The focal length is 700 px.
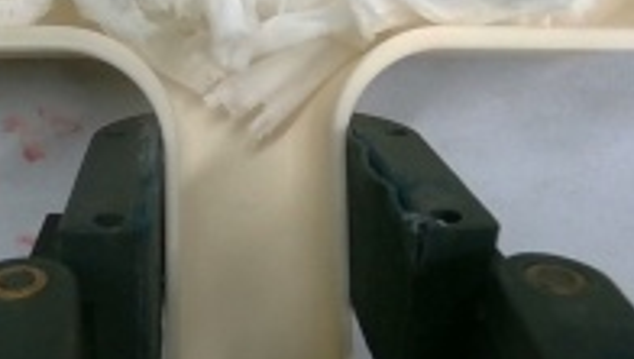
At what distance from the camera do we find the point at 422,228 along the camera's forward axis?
0.081 metres

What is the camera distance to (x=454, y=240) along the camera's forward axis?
8.1 cm

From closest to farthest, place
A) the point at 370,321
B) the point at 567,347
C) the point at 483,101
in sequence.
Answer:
the point at 567,347
the point at 370,321
the point at 483,101

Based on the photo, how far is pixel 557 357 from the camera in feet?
0.220

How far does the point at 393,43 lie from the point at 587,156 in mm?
50

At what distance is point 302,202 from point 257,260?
12 millimetres

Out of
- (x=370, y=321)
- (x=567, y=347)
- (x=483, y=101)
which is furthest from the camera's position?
(x=483, y=101)

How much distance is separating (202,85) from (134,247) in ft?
0.128

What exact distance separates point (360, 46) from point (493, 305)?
49 mm

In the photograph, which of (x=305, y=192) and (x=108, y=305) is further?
(x=305, y=192)

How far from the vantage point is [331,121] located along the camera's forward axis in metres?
0.108

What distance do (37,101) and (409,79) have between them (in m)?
0.064

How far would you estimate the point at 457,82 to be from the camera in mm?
129

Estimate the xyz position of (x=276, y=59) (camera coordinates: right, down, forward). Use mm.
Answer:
(-7, -18, 109)

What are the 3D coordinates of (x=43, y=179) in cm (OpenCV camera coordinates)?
(-4.6, 0.0, 11.4)

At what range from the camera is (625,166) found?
137 mm

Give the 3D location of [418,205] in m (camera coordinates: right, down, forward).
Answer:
(0.011, 0.003, 0.084)

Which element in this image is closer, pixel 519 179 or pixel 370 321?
pixel 370 321

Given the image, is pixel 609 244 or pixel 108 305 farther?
pixel 609 244

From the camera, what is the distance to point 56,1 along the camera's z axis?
0.334ft

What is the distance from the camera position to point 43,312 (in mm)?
66

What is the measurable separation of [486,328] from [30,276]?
1.97 inches

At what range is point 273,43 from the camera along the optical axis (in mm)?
108
